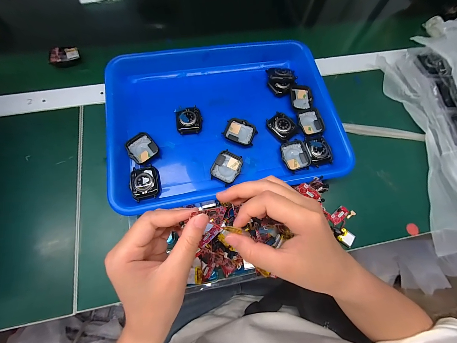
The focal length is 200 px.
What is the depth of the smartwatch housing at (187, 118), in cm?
29.6
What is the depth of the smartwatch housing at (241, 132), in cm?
29.5
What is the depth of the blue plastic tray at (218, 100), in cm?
30.2
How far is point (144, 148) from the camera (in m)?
0.272
